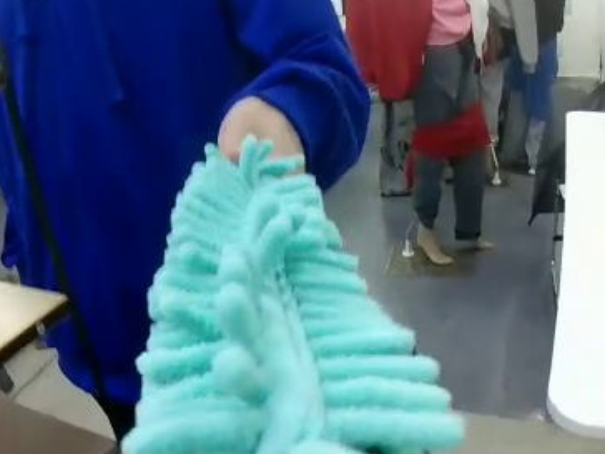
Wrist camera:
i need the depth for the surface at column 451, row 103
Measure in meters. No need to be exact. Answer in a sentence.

The distance from the camera to the surface at column 451, row 103 is 2.20 m.

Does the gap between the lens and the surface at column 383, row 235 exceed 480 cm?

no

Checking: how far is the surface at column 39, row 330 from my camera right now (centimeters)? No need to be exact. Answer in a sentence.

Seen from the camera, the surface at column 39, row 330 lies at a depth of 41 cm.

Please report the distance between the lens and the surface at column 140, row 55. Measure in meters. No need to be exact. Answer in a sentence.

The distance between the lens and the surface at column 140, row 55 is 0.53 m.

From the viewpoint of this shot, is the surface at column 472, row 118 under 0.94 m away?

no

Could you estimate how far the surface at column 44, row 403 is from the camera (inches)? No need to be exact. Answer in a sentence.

Seen from the camera, the surface at column 44, row 403 lies at a depth of 79 in.

